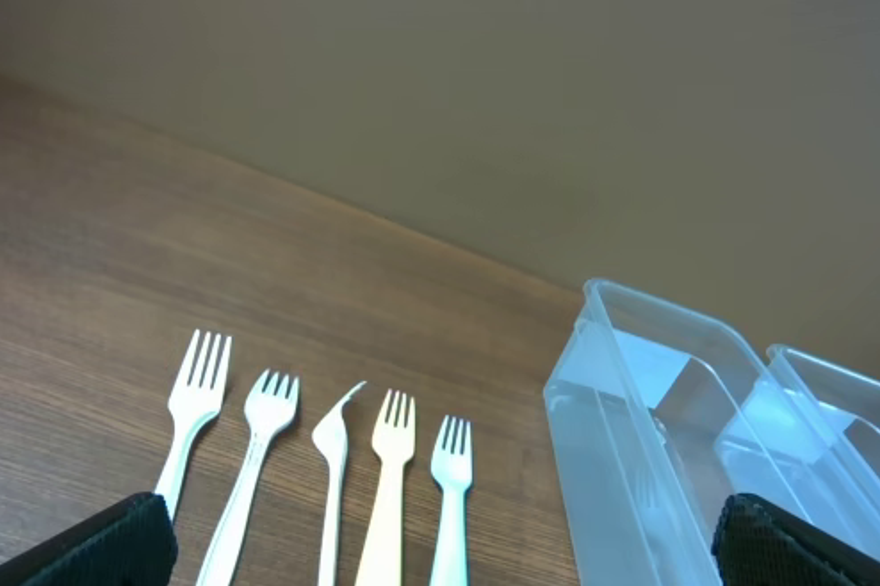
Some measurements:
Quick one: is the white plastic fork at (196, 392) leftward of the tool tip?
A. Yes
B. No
A
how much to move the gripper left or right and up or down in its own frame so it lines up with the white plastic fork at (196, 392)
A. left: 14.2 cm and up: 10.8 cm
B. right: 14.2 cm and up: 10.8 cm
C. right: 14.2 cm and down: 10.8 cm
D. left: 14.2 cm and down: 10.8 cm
D
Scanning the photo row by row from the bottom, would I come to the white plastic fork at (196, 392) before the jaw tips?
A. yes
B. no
B
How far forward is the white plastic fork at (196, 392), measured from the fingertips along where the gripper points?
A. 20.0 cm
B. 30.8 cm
A
